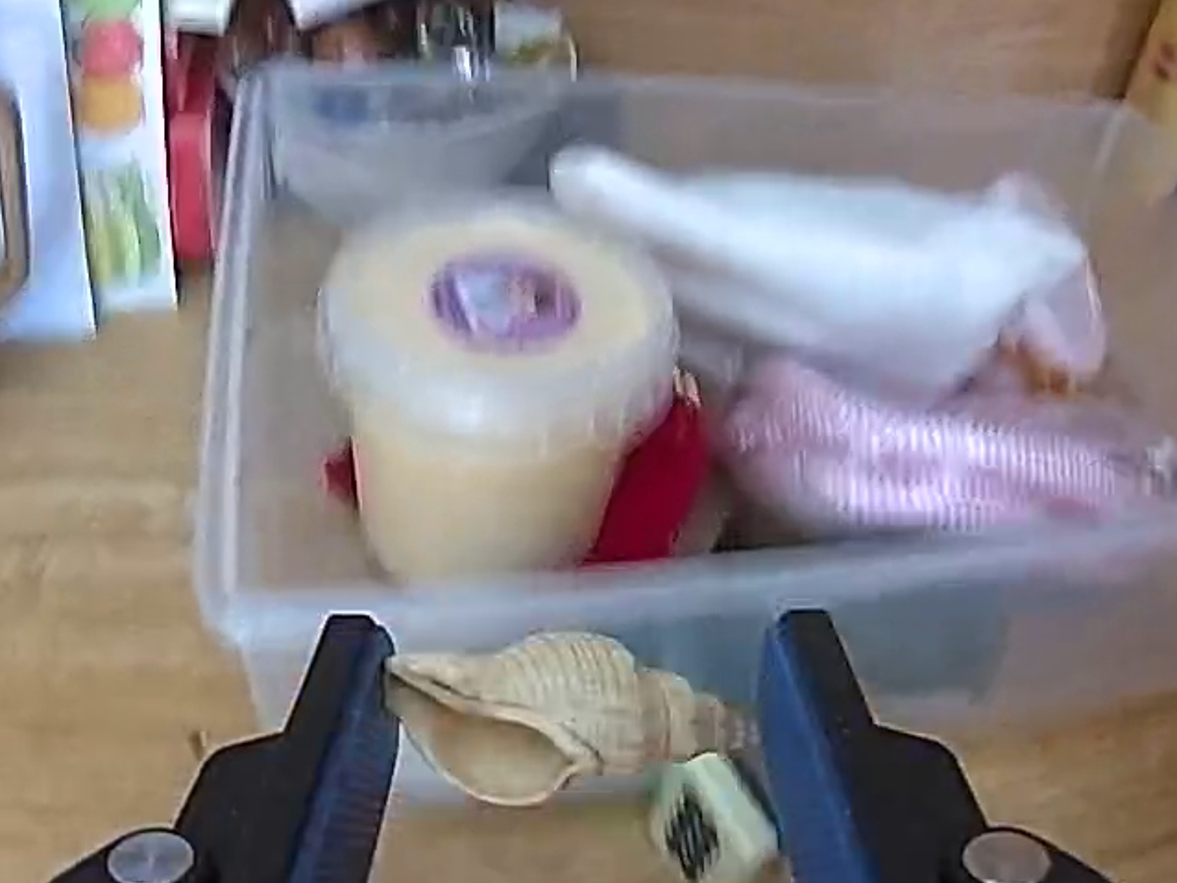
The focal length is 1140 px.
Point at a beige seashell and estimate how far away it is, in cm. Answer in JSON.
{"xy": [547, 712], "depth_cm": 11.4}
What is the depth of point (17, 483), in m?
0.246
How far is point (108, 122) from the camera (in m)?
0.262
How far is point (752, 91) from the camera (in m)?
0.284
